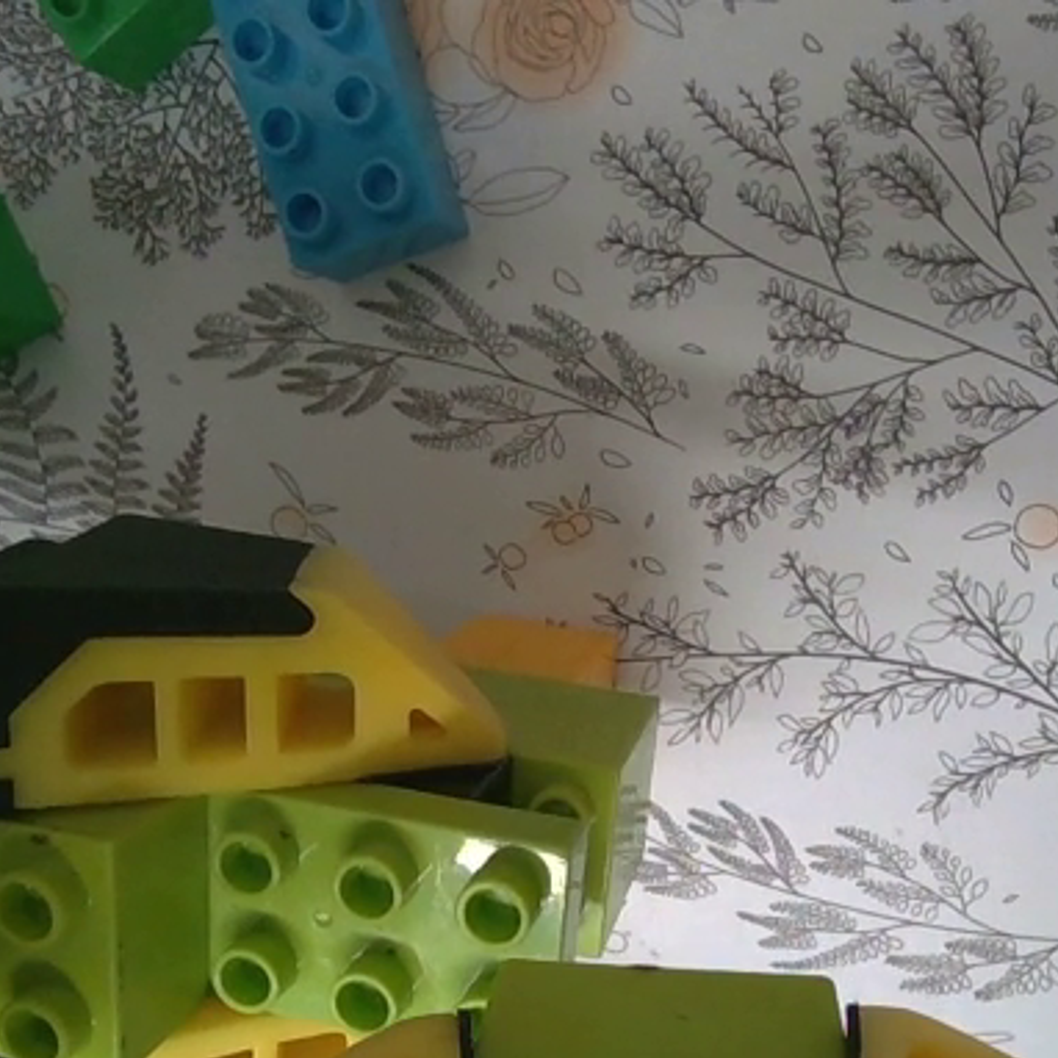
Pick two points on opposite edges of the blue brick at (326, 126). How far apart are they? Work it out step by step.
True size ≈ 3.4 cm
Opposite edges: (258, 148), (428, 95)
Apparent size = √((428 − 258)² + (148 − 95)²) = 178 px
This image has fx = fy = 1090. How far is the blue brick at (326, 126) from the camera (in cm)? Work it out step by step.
Distance from the camera = focal length × true size ÷ apparent size = 1090 × 3.4 ÷ 178 = 20.8 cm
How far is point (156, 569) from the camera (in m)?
0.131
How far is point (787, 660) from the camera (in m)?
0.228
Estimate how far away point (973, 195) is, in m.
0.205
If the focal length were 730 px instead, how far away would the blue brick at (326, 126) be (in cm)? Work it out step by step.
Distance from the camera = focal length × true size ÷ apparent size = 730 × 3.4 ÷ 178 = 13.9 cm
